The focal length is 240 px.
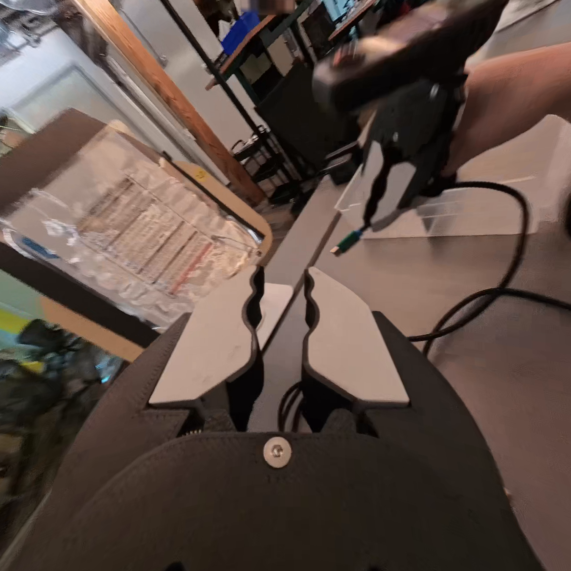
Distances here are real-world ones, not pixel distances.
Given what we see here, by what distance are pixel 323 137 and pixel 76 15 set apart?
4151 mm

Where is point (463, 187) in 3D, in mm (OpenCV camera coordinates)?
(231, -127, 312)

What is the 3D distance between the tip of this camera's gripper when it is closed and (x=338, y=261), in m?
0.404

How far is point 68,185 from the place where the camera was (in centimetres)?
35.6

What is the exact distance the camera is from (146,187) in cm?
40.2

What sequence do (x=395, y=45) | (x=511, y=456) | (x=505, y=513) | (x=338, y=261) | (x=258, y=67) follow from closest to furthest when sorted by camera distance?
(x=505, y=513) → (x=395, y=45) → (x=511, y=456) → (x=338, y=261) → (x=258, y=67)

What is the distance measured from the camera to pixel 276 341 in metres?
0.493

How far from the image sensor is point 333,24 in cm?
365.5

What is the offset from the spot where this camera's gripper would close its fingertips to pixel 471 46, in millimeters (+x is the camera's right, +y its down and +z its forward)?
(124, -149, 15)

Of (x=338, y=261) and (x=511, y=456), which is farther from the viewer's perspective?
(x=338, y=261)

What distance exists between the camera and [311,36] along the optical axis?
12.350 feet

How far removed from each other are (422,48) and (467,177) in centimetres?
40.2

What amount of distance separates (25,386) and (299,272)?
331.9cm

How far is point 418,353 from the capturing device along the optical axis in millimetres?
76

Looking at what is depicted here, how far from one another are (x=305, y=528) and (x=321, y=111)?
1.295 m

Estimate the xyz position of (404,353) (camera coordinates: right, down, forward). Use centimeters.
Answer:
(3.8, 2.2, 7.6)

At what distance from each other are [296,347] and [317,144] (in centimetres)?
89.2

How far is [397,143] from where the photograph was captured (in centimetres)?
21.7

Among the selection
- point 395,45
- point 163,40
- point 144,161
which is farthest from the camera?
point 163,40

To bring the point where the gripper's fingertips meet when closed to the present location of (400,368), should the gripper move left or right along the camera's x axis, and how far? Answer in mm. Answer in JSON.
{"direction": "right", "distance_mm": 35}

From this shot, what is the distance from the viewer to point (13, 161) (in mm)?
371

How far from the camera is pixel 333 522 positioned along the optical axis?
4.1cm

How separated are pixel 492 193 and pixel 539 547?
0.345 meters

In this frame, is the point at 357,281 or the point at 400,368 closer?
the point at 400,368

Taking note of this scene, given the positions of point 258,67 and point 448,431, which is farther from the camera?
point 258,67

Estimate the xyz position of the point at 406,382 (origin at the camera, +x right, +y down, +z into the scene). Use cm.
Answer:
(3.4, 2.7, 6.8)

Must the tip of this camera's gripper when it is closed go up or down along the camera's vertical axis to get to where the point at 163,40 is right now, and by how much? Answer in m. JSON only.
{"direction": "up", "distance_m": 4.049}
